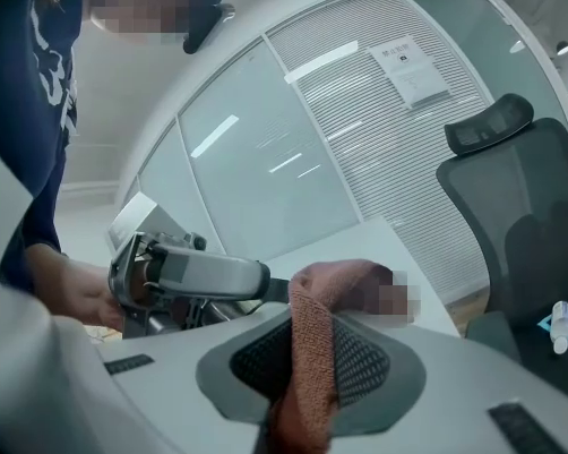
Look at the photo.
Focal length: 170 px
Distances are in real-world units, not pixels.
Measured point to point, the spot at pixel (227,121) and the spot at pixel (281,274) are 4.0 feet apart.
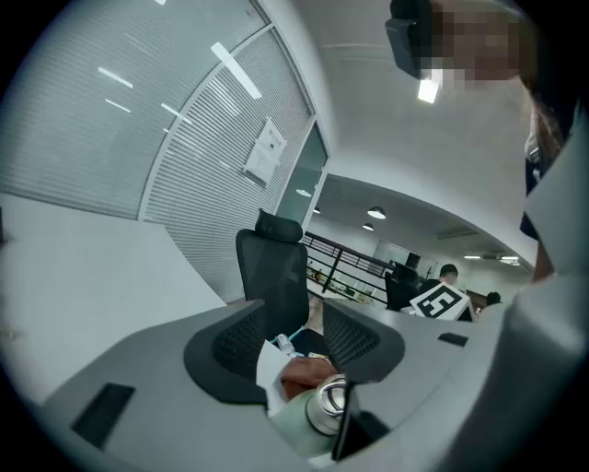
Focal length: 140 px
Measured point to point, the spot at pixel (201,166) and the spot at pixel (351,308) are 3.1 feet apart.
